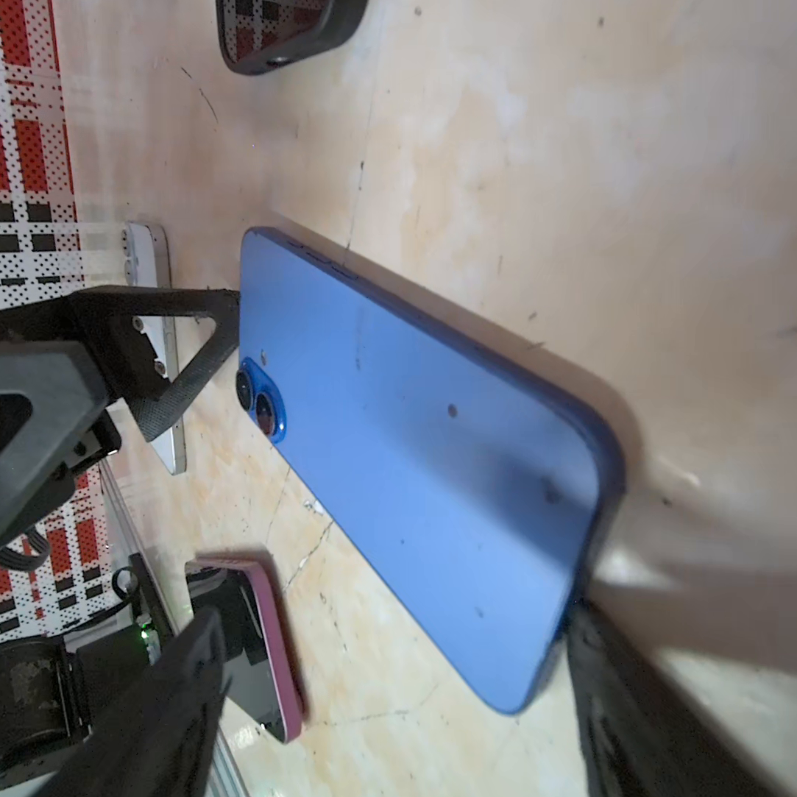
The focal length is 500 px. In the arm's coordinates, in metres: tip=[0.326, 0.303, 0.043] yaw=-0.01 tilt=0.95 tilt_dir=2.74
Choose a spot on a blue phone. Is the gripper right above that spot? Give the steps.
Blue phone: at (459, 466)
Spot straight below the gripper: (468, 593)
Gap right in the image: about -0.002 m
Gap up in the image: about 0.027 m
Image right, in the arm's axes = (cos(yaw), sin(yaw)) = (cos(-0.01), sin(-0.01)) = (1.000, -0.010)
Image up, in the arm's axes = (-sin(yaw), cos(yaw)) = (0.010, 1.000)
Move = gap right * image right + gap up * image up = -0.002 * (1.000, -0.010) + 0.027 * (0.010, 1.000) = (-0.002, 0.027) m
Target = tip + move = (0.326, 0.303) + (-0.002, 0.027) = (0.324, 0.330) m
Distance to move = sqrt((-0.002)^2 + 0.027^2) = 0.027 m
Lined up (within 0.02 m)? 0.027 >= 0.02, so no
